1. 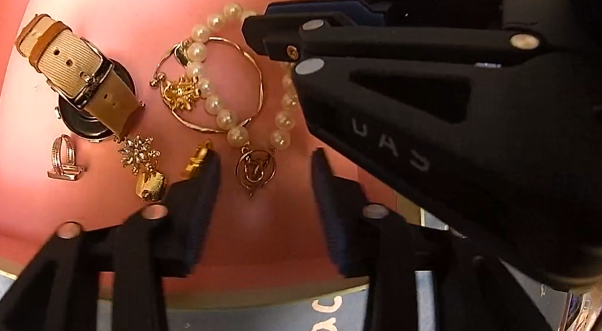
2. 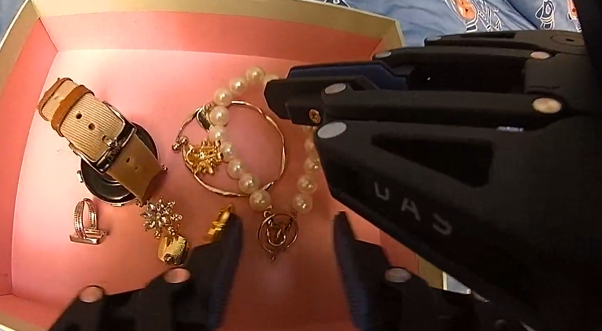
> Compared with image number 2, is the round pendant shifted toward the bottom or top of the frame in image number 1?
top
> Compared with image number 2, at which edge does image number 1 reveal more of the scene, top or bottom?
bottom
